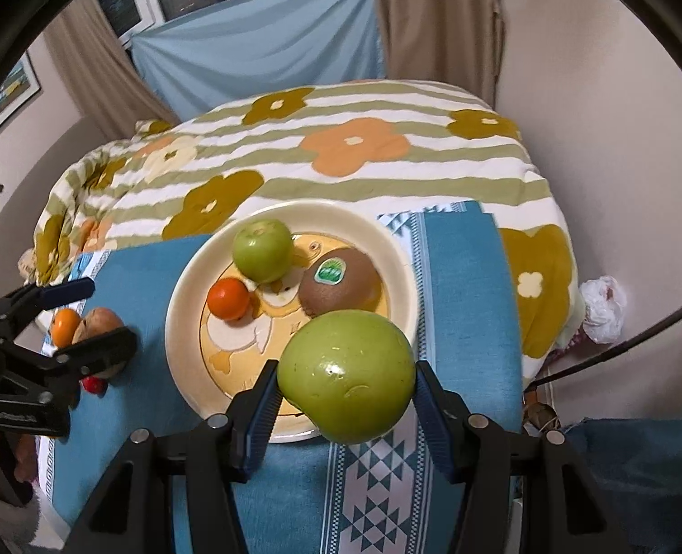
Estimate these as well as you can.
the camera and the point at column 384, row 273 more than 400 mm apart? no
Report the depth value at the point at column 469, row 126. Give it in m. About 0.661 m.
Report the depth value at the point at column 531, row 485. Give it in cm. That's 4.6 cm.
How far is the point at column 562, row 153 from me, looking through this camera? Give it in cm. 58.7 cm, roughly.
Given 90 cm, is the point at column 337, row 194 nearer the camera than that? yes
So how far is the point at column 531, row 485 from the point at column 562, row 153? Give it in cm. My estimate is 94.3 cm.
